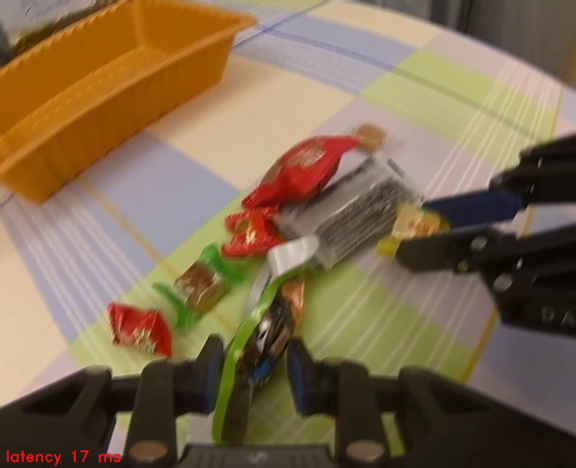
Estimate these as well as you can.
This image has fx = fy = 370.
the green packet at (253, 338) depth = 153 millimetres
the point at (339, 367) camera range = 100 millimetres
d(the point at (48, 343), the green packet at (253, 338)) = 132 millimetres
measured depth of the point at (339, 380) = 90 millimetres
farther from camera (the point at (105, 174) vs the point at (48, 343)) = The point at (105, 174)
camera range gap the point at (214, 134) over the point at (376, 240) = 75 millimetres
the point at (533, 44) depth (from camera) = 867 millimetres
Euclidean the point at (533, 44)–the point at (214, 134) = 1145 millimetres
